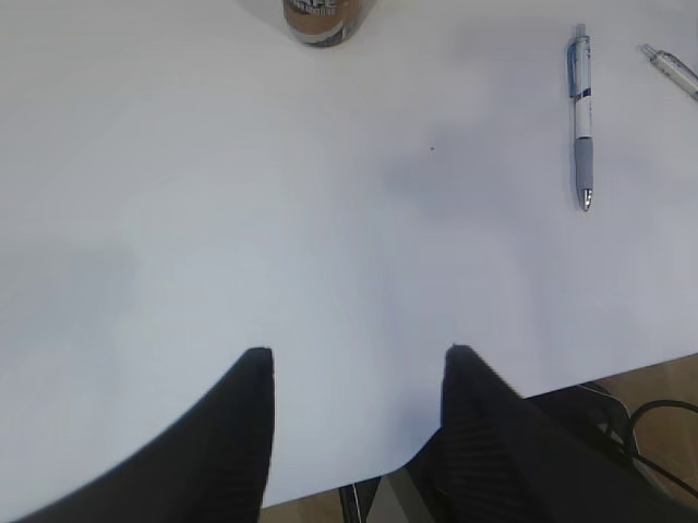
distance from camera to pixel <297, 174>?
A) 0.562 metres B) 0.395 metres C) 0.195 metres D) 0.277 metres
Answer: B
Quick check: how far is pixel <72, 199> from the blue pen at pixel <584, 109>?
A) 0.648 metres B) 0.380 metres C) 1.881 metres D) 1.104 metres
Answer: B
Estimate the camera's range to the blue pen at pixel <584, 109>.
A) 0.251 metres B) 0.095 metres C) 0.409 metres D) 0.154 metres
Answer: C
How far does pixel <373, 356> sit from pixel <251, 343>?
A) 0.386 metres B) 0.819 metres C) 0.086 metres D) 0.182 metres
Answer: C
Estimate how far pixel <562, 131> lies from pixel <593, 24> in the physical scene.
A) 0.095 metres B) 0.172 metres
Answer: A
